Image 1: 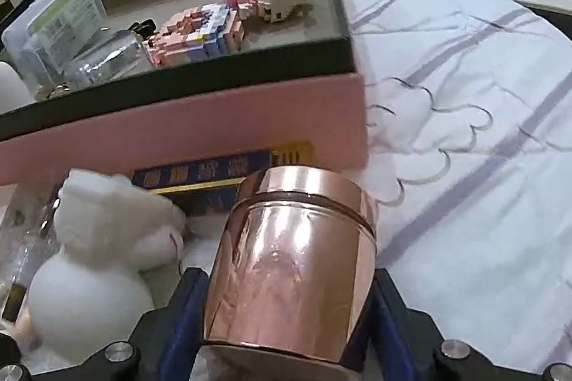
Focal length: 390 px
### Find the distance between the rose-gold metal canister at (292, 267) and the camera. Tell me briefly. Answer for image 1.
Maybe 0.087m.

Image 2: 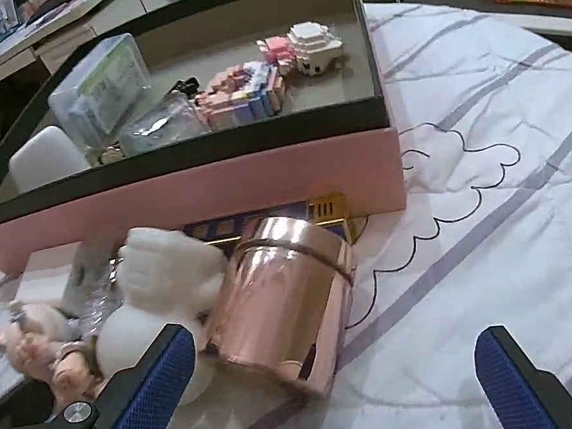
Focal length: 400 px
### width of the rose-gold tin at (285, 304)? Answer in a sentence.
My estimate is 0.042m.

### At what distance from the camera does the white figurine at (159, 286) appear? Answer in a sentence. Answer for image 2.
I'd say 0.128m.

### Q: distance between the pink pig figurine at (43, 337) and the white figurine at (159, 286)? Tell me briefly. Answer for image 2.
Around 0.074m, point to point.

